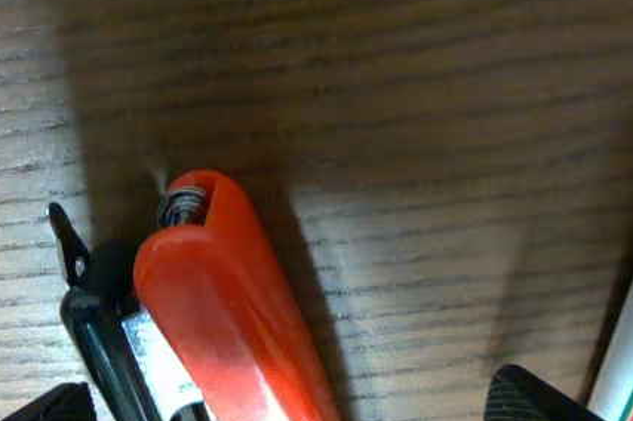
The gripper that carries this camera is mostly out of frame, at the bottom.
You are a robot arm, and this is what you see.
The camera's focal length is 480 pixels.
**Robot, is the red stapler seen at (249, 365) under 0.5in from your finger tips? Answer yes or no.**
no

